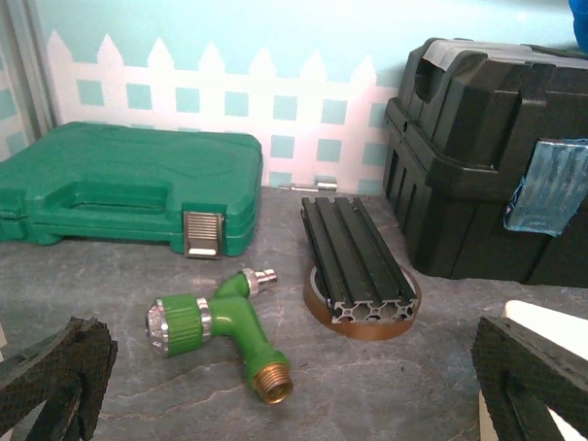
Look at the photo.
**Question:** How much farther into the scene does pixel column 65, row 89 lie than pixel column 14, row 312?
(1) 382 mm
(2) 55 mm
(3) 104 mm
(4) 200 mm
**Answer:** 4

**Question:** How much farther into the scene does pixel column 383, row 80 lie than pixel column 141, row 174?
(1) 70 mm
(2) 107 mm
(3) 163 mm
**Answer:** 2

**Question:** Find the real distance, not the image one, between pixel column 118, row 281 and pixel column 202, row 255.
(1) 72 mm
(2) 110 mm
**Answer:** 1

**Question:** please estimate depth for pixel column 440, row 246
(1) 685 mm
(2) 325 mm
**Answer:** 2

**Question:** Pixel column 202, row 255 — depth?
(1) 492 mm
(2) 720 mm
(3) 337 mm
**Answer:** 3

**Question:** Camera distance of pixel column 118, row 281?
(1) 67 mm
(2) 31 mm
(3) 312 mm
(4) 144 mm
**Answer:** 3

